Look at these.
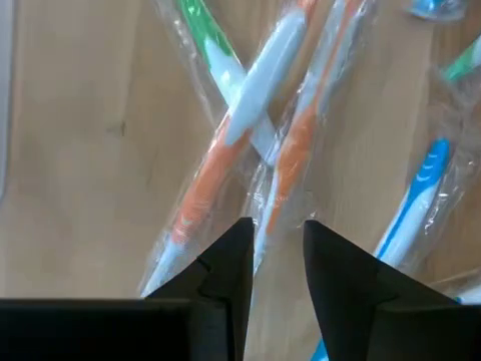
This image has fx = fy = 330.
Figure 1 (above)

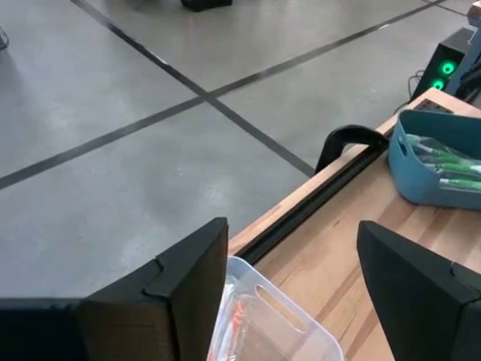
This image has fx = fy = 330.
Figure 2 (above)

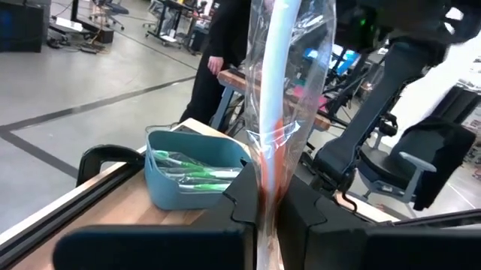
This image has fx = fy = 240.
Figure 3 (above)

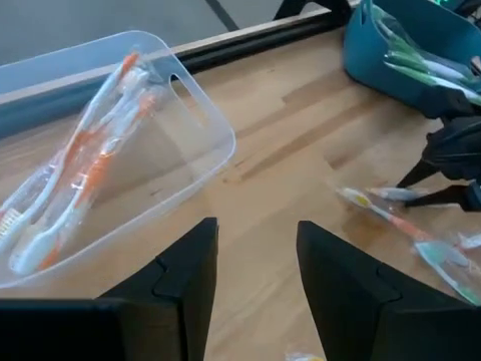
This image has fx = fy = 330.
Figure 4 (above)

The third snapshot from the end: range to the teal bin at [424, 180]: 42.2 cm
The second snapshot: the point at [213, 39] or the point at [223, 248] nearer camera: the point at [223, 248]
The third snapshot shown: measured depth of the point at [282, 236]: 7.9 cm
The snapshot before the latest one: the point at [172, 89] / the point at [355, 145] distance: 319.5 cm
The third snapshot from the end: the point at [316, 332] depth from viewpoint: 26.3 cm
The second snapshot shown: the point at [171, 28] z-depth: 281.4 cm
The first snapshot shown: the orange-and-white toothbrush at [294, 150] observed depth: 14.8 cm
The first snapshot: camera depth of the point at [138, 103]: 14.9 cm
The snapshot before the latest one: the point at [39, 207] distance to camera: 121.7 cm
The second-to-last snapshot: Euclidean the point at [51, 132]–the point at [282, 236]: 214.7 cm
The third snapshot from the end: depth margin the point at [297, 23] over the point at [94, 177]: 152.7 cm
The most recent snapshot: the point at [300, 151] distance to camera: 38.6 cm
